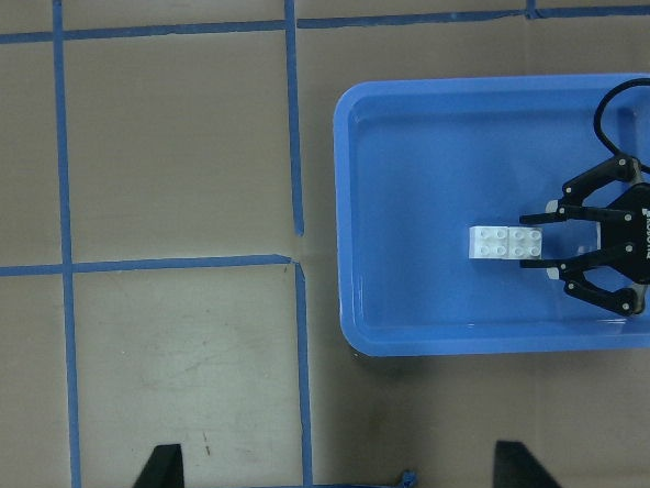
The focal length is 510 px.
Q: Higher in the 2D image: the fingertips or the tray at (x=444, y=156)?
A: The tray at (x=444, y=156) is higher in the 2D image.
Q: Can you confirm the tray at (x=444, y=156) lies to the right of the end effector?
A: yes
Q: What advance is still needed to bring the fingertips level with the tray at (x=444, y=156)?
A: 14.7 in along the approach axis.
